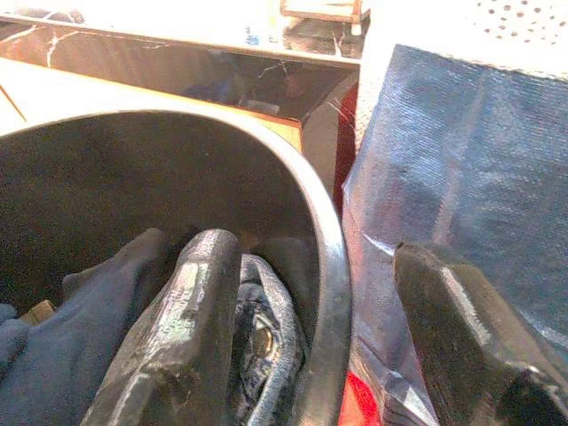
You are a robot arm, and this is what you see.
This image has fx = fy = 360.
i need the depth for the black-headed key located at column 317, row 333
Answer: There isn't a black-headed key in this view.
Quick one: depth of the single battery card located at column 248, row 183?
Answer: I'd need a view that shows the single battery card, and this one doesn't.
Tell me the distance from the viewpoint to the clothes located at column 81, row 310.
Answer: The clothes located at column 81, row 310 sits about 8.0in away.
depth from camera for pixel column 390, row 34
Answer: 11.0in, roughly.
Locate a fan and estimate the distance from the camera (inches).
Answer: This image doesn't seem to have a fan in it.
